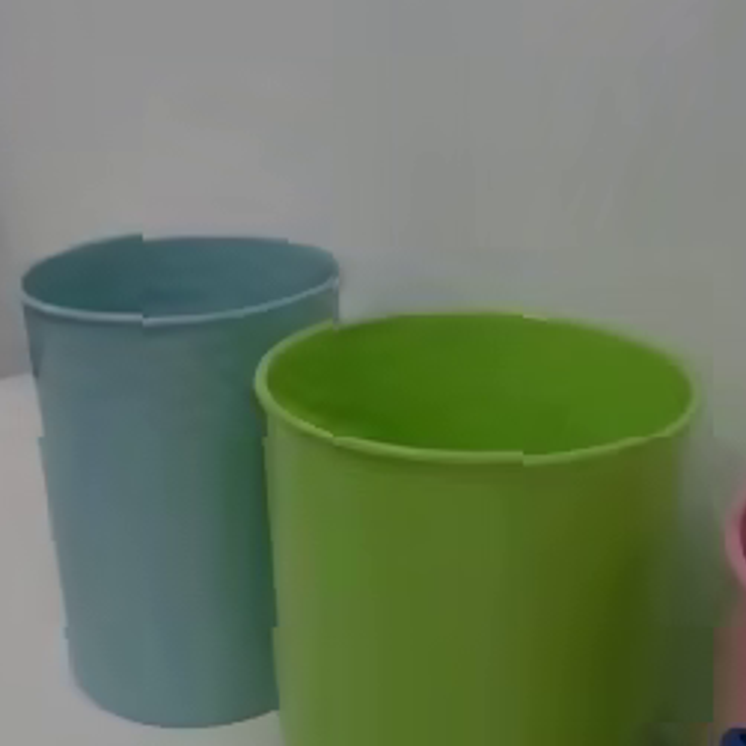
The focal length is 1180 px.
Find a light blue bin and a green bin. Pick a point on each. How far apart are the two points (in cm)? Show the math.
Light blue bin: at (153, 468), depth ~ 54.8 cm
Green bin: at (471, 566), depth ~ 38.4 cm
Offset across the image ~ 12.4 cm
Depth offset = 54.8 - 38.4 = 16.4 cm
Distance = sqrt(offset across the image**2 + depth offset**2) = sqrt(12.4**2 + 16.4**2) = 20.6 cm
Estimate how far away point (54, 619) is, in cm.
70.6
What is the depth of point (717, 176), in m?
0.474
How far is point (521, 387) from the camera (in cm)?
50.4
